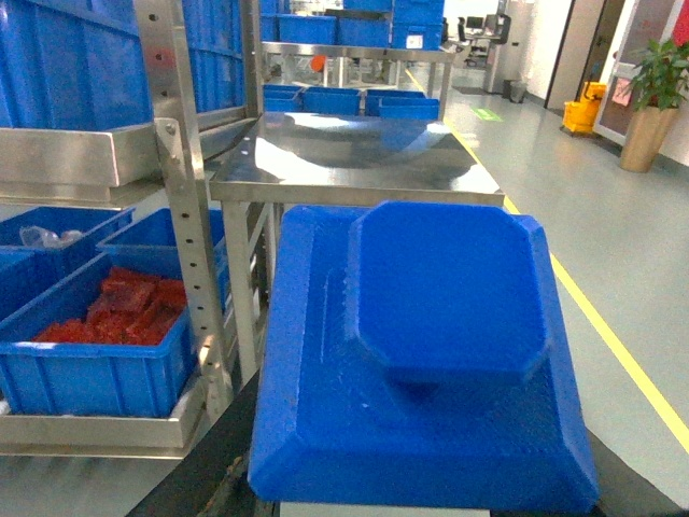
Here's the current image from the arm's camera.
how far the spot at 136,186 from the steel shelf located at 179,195 7.5 centimetres
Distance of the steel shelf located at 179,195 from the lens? 72.6 centimetres
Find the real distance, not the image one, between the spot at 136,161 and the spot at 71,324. 54.8 centimetres
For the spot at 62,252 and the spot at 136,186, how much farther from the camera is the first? 56.8 centimetres
